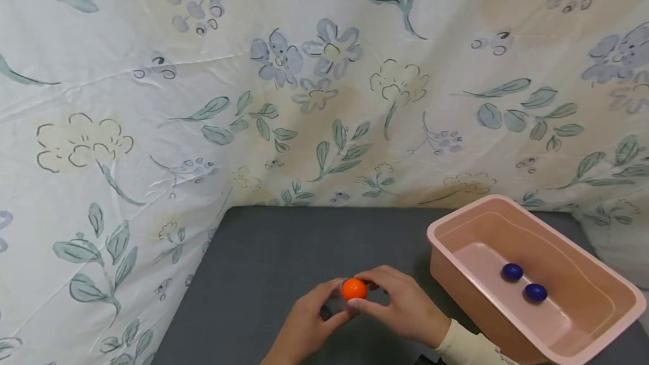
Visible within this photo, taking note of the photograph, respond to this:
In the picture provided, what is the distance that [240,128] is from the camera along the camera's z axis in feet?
2.14

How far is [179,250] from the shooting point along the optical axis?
28.45 inches

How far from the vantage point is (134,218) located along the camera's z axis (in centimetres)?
56.4

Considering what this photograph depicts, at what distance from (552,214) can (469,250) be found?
0.31 metres

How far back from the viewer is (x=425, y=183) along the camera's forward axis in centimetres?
75.2

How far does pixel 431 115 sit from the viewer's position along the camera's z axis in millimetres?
592

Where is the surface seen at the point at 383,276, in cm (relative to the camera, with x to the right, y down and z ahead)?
(8.9, 15.9, 43.9)

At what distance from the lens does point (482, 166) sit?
2.225 ft

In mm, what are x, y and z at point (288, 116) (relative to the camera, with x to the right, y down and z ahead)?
(-72, -150, 619)

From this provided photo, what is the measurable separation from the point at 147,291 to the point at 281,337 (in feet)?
1.13

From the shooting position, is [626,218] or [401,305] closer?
[401,305]

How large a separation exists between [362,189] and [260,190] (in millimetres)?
285

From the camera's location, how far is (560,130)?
0.58 m

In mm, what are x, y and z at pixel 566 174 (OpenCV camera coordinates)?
(583, -23, 660)

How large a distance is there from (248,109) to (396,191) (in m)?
0.43

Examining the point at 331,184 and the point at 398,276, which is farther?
the point at 331,184

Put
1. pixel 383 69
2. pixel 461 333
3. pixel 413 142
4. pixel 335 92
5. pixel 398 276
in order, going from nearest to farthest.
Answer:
1. pixel 461 333
2. pixel 398 276
3. pixel 383 69
4. pixel 335 92
5. pixel 413 142

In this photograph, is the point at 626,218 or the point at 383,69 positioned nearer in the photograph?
the point at 383,69

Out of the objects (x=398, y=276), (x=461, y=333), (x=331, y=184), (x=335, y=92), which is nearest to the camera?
(x=461, y=333)

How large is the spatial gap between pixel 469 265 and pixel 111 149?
77.9cm

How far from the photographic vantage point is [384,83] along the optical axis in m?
0.54

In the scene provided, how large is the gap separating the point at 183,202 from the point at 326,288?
388mm

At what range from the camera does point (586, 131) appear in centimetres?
56.7
